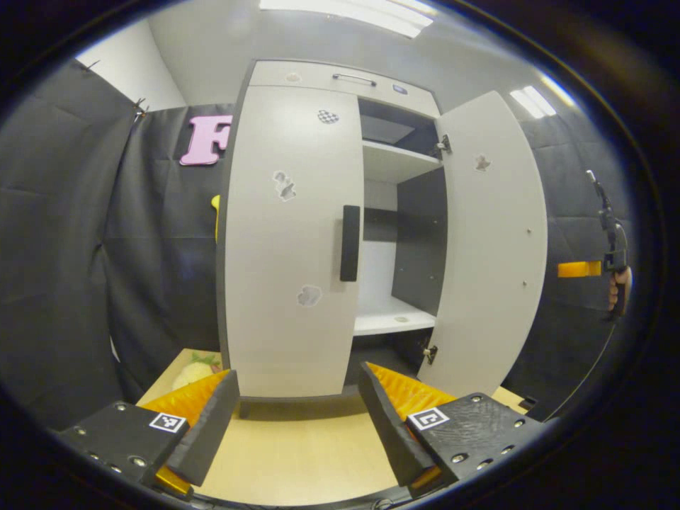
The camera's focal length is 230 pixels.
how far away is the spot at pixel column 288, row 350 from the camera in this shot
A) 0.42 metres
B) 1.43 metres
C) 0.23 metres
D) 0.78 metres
A) 0.42 metres
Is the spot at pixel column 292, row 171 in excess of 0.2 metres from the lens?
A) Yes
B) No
A) Yes
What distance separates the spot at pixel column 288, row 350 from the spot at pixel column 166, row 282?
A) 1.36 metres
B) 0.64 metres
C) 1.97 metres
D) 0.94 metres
B) 0.64 metres
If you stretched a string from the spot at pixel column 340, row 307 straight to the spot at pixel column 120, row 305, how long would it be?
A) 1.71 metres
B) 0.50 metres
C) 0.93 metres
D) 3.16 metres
C) 0.93 metres
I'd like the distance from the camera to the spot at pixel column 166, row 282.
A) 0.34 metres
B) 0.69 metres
B) 0.69 metres
